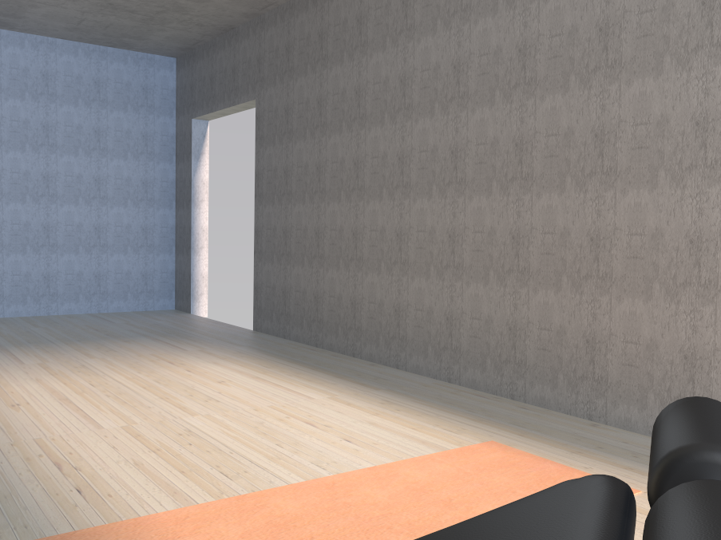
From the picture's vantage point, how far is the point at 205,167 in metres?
7.53

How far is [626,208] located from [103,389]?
2.88 m

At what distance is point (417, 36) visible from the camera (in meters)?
4.48

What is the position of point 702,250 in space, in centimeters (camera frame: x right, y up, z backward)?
(144, 8, -301)

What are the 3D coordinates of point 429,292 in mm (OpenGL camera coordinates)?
(428, -140, -4418)

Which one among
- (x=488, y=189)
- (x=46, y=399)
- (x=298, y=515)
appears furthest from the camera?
(x=488, y=189)

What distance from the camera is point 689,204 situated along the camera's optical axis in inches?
120

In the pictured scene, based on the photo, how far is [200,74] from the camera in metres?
7.22

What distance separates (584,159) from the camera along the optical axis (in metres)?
3.48

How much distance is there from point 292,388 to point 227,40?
3978mm

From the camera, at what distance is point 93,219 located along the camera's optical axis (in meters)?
7.32

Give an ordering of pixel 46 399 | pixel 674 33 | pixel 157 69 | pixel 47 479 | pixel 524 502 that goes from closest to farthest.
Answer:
pixel 524 502 → pixel 47 479 → pixel 674 33 → pixel 46 399 → pixel 157 69

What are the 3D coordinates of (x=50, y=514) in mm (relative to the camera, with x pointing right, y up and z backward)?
(-966, -762, -2188)

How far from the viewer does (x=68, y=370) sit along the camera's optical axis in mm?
4395

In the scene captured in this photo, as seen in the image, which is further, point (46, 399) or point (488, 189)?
point (488, 189)

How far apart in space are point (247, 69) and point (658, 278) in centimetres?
436

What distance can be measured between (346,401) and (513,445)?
3.36 feet

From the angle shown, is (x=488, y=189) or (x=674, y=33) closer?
(x=674, y=33)

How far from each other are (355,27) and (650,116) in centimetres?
248

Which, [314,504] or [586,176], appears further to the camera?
[586,176]

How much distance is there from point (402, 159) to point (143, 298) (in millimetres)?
4159

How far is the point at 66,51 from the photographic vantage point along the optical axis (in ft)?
23.2

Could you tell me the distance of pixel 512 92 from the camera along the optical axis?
152 inches
